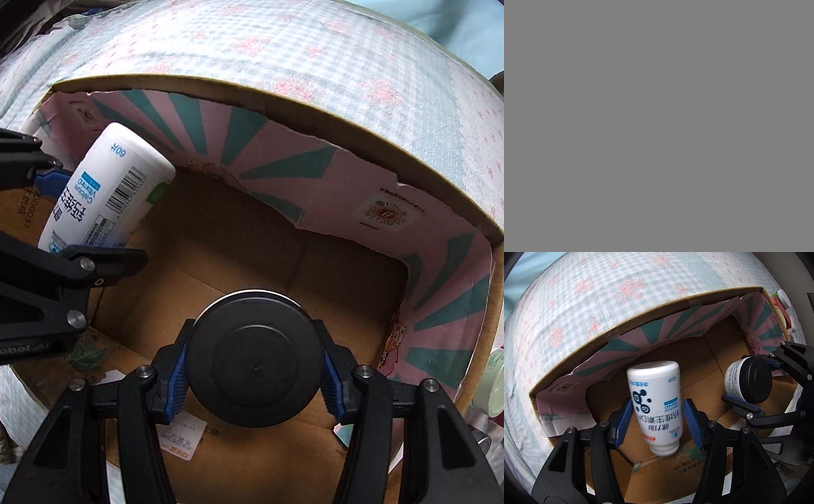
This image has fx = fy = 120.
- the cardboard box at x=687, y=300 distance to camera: 76 mm
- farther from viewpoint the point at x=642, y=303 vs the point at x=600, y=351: The point at x=642, y=303
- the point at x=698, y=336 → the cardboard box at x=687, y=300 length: 99 mm
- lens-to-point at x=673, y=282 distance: 173 mm
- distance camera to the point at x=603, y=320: 165 mm
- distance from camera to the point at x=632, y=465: 151 mm
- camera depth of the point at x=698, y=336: 167 mm
